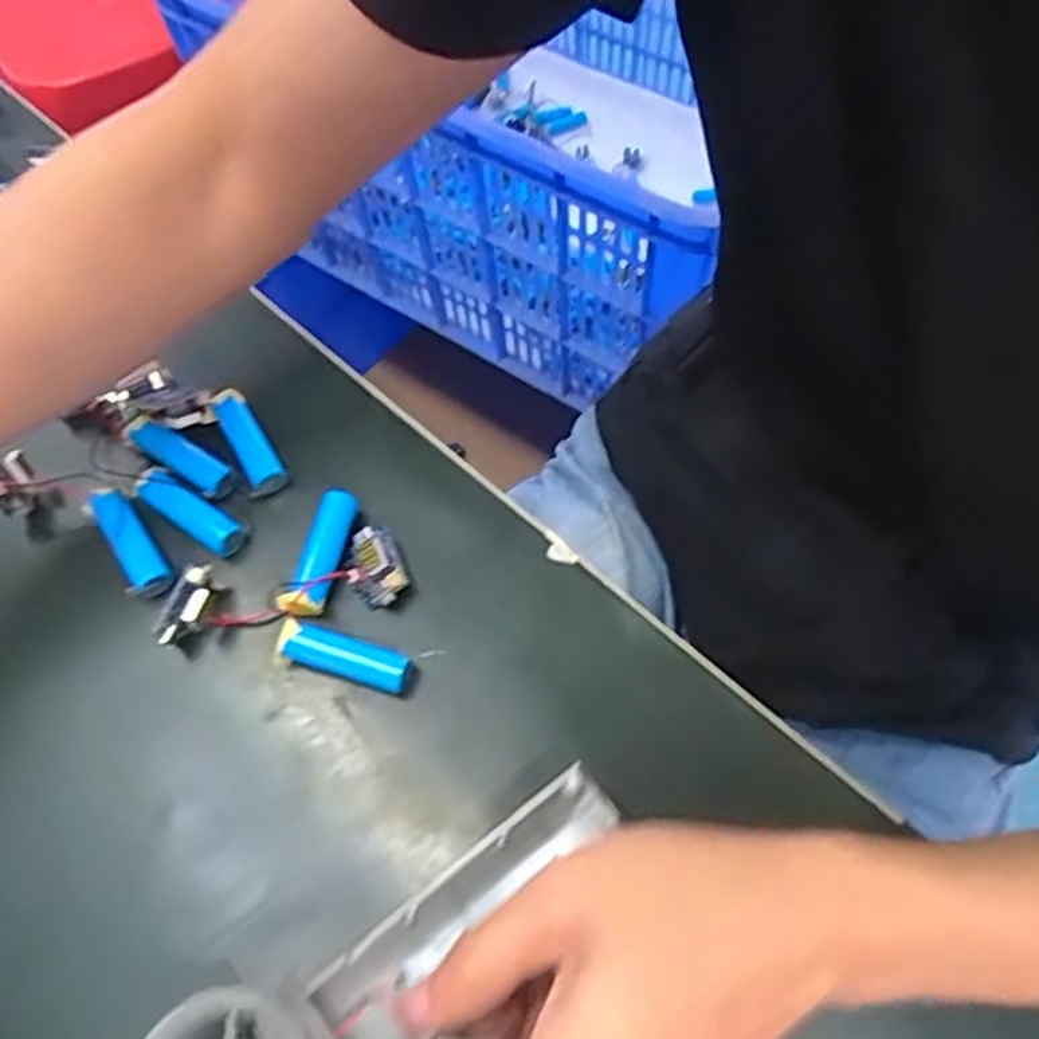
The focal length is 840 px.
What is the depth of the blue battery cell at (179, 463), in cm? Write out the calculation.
Edges: (131, 423), (230, 490)
True size ≈ 5.2 cm
Apparent size = √((230 - 131)² + (490 - 423)²) = 120 px
Distance = focal length × true size / apparent size = 840 × 5.2 / 120 = 36.4 cm
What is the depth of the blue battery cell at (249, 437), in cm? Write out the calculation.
Edges: (223, 389), (275, 493)
True size ≈ 5.0 cm
Apparent size = √((275 - 223)² + (493 - 389)²) = 116 px
Distance = focal length × true size / apparent size = 840 × 5.0 / 116 = 36.2 cm
